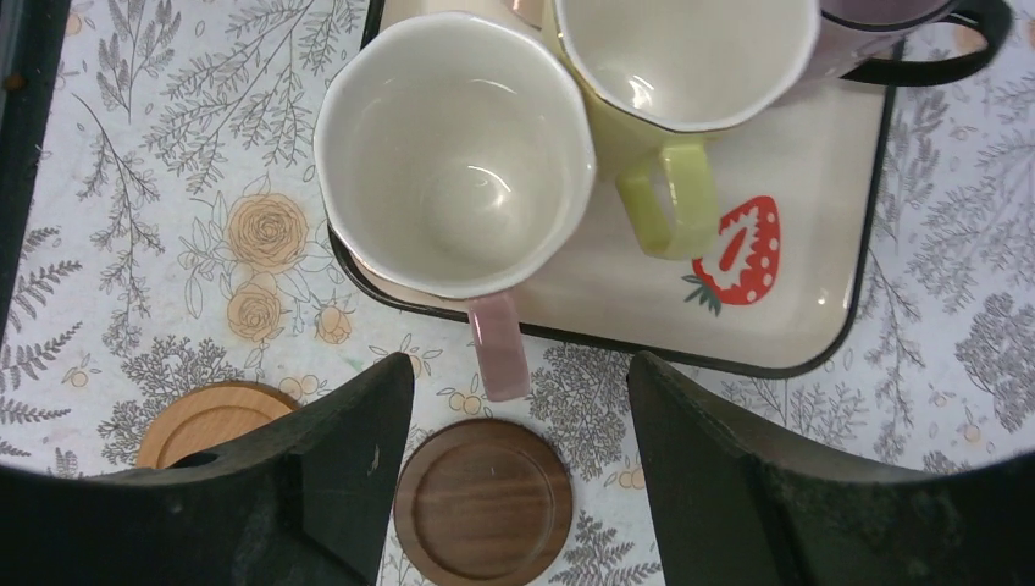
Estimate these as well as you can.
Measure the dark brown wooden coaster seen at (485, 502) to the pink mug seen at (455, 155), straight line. 0.171 m
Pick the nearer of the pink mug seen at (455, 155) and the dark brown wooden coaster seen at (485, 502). The pink mug
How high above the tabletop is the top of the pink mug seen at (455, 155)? 0.118 m
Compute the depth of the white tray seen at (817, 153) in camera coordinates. 0.279 m
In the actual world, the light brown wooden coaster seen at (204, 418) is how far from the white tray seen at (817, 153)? 0.341 m
